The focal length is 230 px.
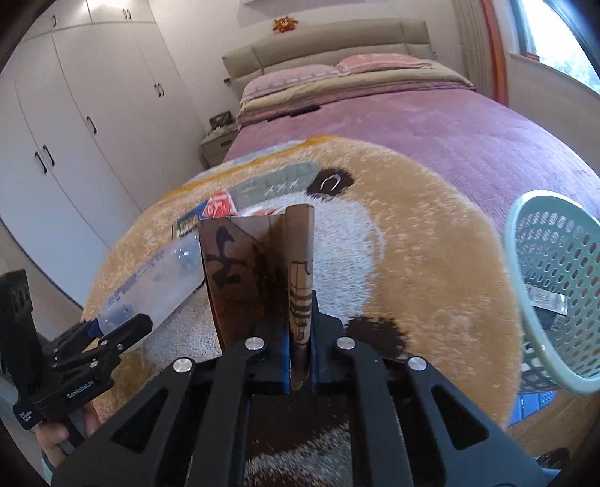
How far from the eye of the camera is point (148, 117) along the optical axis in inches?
49.09

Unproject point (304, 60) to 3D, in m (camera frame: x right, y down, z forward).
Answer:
(0.040, -1.522, 1.472)

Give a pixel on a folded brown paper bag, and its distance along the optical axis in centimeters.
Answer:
[259,270], 11.1 centimeters

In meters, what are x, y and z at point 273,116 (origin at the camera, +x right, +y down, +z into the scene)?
(-0.162, -0.792, 1.284)

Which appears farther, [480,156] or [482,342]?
[480,156]

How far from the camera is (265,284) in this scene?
0.113 metres

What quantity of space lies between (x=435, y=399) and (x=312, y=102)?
1.501 metres

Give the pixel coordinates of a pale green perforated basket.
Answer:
[555,285]

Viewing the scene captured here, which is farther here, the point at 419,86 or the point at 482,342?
the point at 419,86

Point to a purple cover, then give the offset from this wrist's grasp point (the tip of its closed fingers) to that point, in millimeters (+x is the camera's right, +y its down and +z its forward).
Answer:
[431, 124], offset (531, -517, 598)

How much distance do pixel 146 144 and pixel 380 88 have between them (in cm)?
160.8

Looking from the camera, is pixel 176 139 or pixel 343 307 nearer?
pixel 343 307

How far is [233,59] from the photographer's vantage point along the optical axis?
1.463 metres

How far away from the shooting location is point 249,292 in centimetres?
11.3

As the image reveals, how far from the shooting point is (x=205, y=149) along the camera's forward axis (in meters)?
1.900

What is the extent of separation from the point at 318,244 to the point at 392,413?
16.4cm

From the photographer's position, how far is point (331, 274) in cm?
17.8

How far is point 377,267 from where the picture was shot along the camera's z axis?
169 millimetres

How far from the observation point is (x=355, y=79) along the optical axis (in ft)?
3.778

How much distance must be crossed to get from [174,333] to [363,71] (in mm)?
1671
